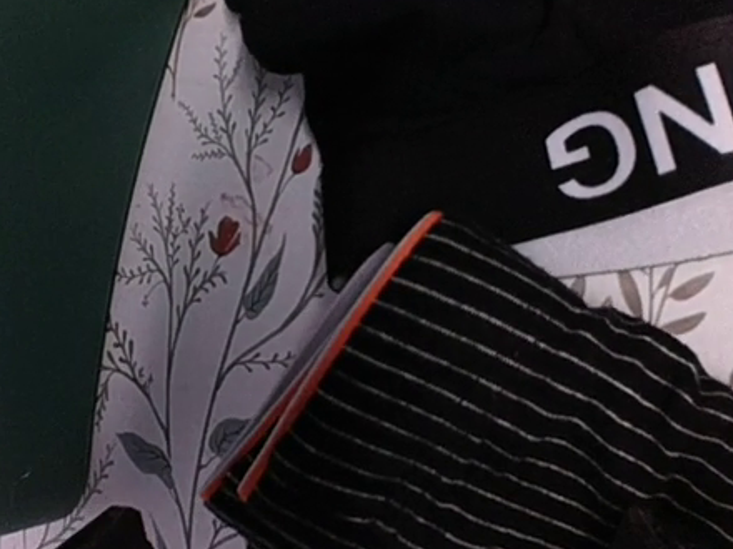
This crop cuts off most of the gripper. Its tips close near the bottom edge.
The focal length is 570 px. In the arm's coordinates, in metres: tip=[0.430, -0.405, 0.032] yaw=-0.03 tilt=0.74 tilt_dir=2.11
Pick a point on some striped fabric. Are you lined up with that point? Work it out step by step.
Striped fabric: pixel (445, 496)
Spot straight below the gripper: (391, 540)
Error right in the image: about 0.009 m
Error up in the image: about 0.009 m
Image right, in the arm's axes = (cos(yaw), sin(yaw)) = (cos(-0.03), sin(-0.03)) = (1.000, -0.030)
Image up, in the arm's axes = (-sin(yaw), cos(yaw)) = (0.030, 1.000)
Move = error right * image right + error up * image up = 0.009 * (1.000, -0.030) + 0.009 * (0.030, 1.000) = (0.009, 0.009) m
Target = tip + move = (0.430, -0.405) + (0.009, 0.009) = (0.439, -0.396) m
Length of the move = sqrt(0.009^2 + 0.009^2) = 0.013 m
Lined up (within 0.02 m)? 0.013 < 0.02, so yes
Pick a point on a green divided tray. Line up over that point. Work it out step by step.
Green divided tray: pixel (12, 35)
Spot straight below the gripper: (391, 540)
Error right in the image: about -0.087 m
Error up in the image: about 0.113 m
Image right, in the arm's axes = (cos(yaw), sin(yaw)) = (cos(-0.03), sin(-0.03)) = (1.000, -0.030)
Image up, in the arm's axes = (-sin(yaw), cos(yaw)) = (0.030, 1.000)
Move = error right * image right + error up * image up = -0.087 * (1.000, -0.030) + 0.113 * (0.030, 1.000) = (-0.084, 0.116) m
Target = tip + move = (0.430, -0.405) + (-0.084, 0.116) = (0.346, -0.289) m
Length of the move = sqrt((-0.084)^2 + 0.116^2) = 0.143 m
Already lined up (within 0.02 m)? 0.143 >= 0.02, so no
